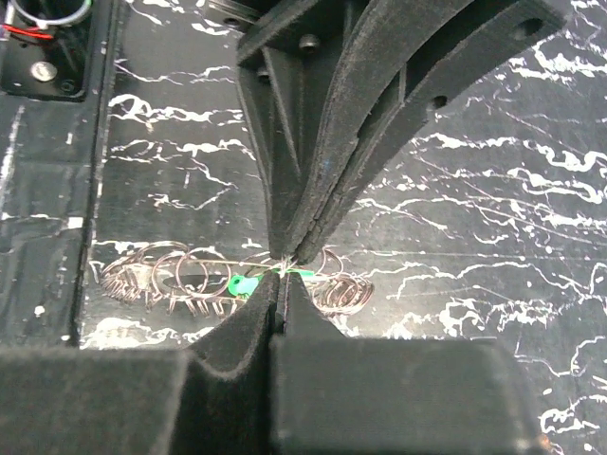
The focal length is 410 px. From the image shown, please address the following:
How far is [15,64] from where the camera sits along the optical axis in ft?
1.195

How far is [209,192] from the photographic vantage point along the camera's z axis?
37.1 centimetres

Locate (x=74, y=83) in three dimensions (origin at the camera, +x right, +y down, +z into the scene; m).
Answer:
(-0.207, -0.130, 0.369)

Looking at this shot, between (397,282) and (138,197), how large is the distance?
0.804 feet

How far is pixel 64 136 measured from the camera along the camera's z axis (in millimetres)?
361

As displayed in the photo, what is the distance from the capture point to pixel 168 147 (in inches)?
14.80

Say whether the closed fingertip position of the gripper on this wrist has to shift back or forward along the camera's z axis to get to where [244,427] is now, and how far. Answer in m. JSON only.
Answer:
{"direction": "back", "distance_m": 0.091}

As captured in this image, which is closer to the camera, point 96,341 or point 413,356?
point 413,356

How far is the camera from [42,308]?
317 mm

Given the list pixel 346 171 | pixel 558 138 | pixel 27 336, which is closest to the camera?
pixel 346 171

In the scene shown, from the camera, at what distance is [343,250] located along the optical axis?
0.381m

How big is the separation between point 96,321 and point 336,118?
28.4 cm

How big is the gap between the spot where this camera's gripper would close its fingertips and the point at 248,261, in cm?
21.5

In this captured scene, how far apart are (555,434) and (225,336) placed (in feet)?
1.344

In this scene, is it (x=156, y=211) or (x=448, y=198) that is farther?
(x=448, y=198)

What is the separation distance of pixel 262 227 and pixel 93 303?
5.94 inches

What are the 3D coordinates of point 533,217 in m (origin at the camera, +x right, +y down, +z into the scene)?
(0.246, -0.011, 0.438)

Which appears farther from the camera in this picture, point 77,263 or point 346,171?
point 77,263

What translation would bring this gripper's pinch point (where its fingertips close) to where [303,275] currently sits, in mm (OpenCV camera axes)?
(8, 23, 216)

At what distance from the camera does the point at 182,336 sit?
13.03 inches

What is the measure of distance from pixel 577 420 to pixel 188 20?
545mm

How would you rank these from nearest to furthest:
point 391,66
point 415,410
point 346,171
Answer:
point 415,410
point 391,66
point 346,171

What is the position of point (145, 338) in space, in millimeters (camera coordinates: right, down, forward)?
(-125, 89, 324)

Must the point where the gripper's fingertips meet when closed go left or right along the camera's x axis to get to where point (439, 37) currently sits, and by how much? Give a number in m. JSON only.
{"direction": "right", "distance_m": 0.046}

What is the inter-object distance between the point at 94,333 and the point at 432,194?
1.089 feet

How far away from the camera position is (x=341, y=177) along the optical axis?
0.144 metres

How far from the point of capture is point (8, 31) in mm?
372
